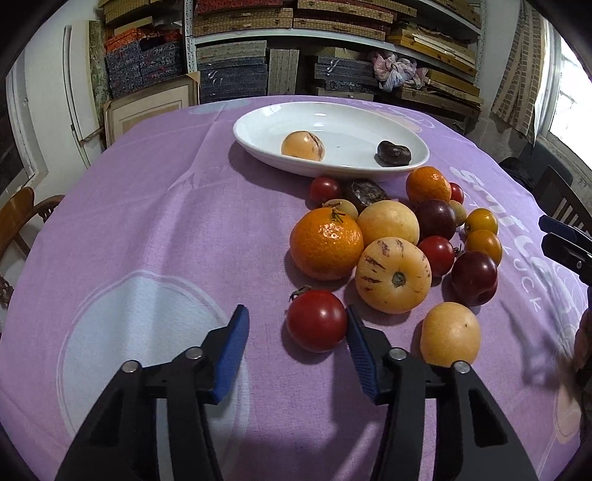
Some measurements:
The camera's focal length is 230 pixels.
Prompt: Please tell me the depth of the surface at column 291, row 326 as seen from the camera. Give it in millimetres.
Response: around 108 mm

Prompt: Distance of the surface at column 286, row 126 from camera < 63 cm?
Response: yes

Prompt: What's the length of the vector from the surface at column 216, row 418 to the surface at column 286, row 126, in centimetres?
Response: around 35.9 cm

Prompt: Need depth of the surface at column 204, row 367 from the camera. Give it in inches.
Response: around 2.7 in

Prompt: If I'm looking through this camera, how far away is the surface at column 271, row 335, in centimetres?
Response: around 12.4 cm

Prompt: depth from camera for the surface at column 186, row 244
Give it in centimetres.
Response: around 16.7 cm

